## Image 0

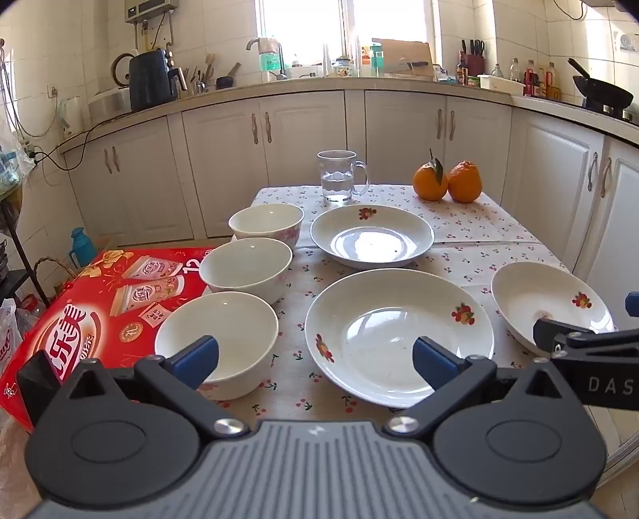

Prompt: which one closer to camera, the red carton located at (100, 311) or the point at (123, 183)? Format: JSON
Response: {"result": "red carton located at (100, 311)"}

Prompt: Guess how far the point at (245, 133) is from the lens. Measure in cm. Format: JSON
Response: {"result_cm": 120.9}

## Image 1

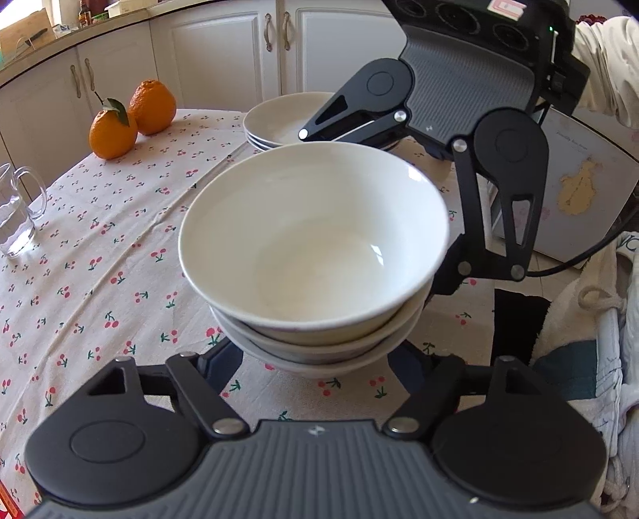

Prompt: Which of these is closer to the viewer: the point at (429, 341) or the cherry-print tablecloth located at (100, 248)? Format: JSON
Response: {"result": "point at (429, 341)"}

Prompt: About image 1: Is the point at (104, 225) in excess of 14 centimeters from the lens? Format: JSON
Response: {"result": true}

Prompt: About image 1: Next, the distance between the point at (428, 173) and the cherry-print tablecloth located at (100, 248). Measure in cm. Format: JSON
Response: {"result_cm": 35.5}

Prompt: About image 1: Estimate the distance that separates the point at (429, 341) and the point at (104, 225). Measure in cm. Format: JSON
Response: {"result_cm": 31.3}

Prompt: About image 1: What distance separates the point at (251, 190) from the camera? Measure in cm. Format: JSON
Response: {"result_cm": 14.5}

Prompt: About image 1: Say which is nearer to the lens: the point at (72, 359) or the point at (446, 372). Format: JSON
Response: {"result": "point at (446, 372)"}

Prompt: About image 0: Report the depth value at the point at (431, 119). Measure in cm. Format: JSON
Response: {"result_cm": 115.1}

